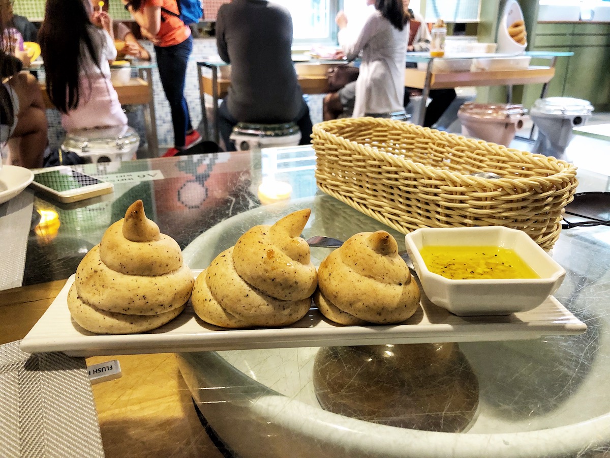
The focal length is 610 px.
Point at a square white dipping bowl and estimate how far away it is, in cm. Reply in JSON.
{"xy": [485, 288], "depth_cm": 35.9}
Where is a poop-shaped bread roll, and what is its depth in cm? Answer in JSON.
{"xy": [130, 278], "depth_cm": 36.5}
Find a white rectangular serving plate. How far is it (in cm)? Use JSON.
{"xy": [294, 335], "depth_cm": 36.0}
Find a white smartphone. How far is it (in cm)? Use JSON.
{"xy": [69, 183], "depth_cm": 66.3}
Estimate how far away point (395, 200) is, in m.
0.54
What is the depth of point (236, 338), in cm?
35.6
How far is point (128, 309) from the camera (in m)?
0.35
